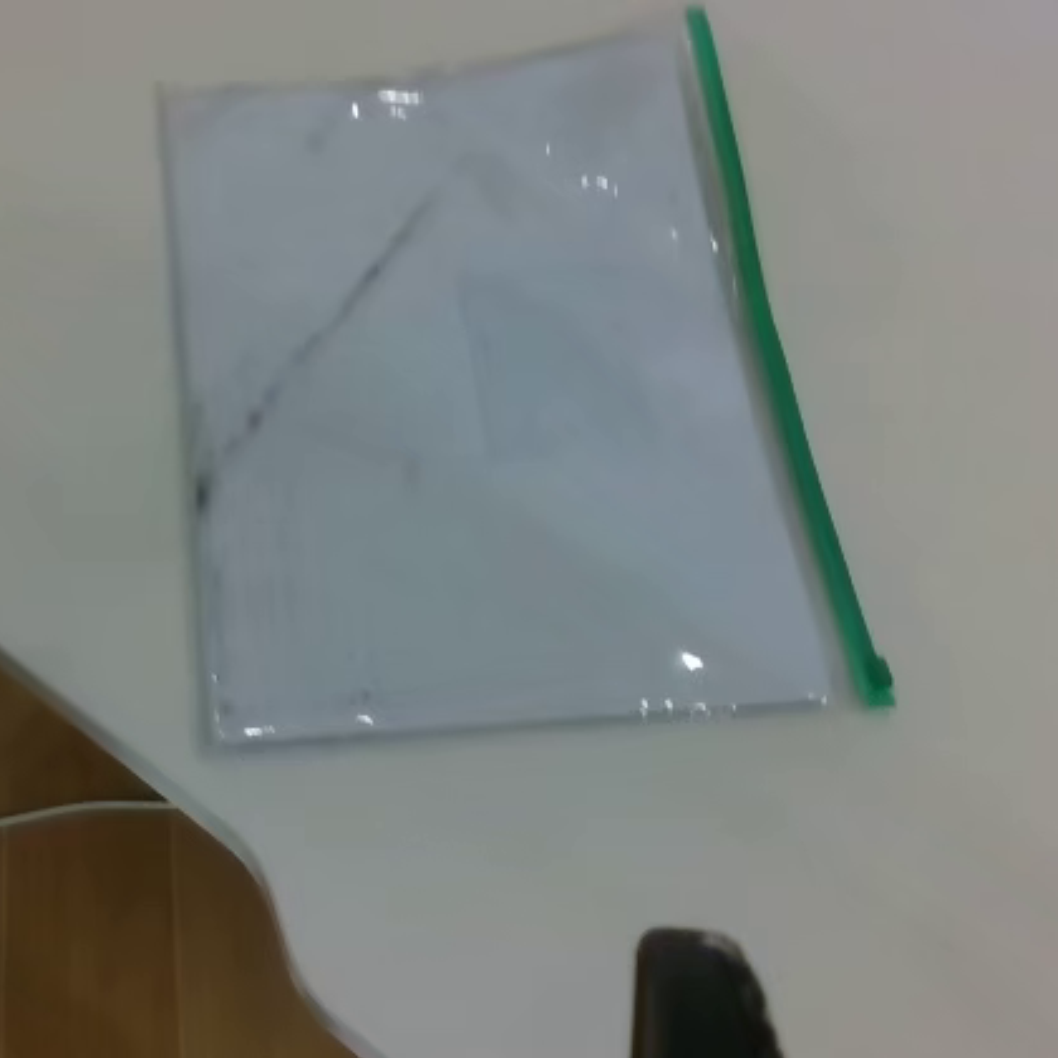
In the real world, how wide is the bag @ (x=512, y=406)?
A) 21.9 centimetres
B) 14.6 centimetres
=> A)
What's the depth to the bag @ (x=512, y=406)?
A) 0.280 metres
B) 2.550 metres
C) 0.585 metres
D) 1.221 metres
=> C)
